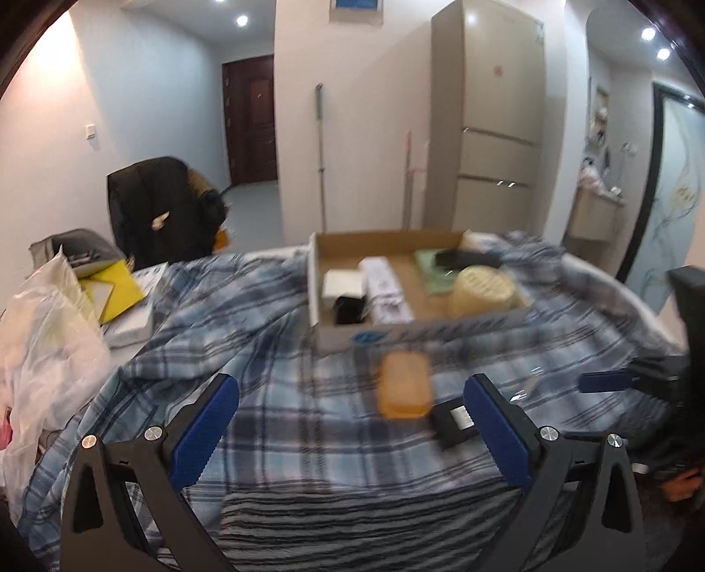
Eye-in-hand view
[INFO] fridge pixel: (494,119)
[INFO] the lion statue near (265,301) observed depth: lion statue not visible
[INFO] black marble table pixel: no black marble table visible
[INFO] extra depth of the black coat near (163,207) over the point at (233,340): 80 centimetres
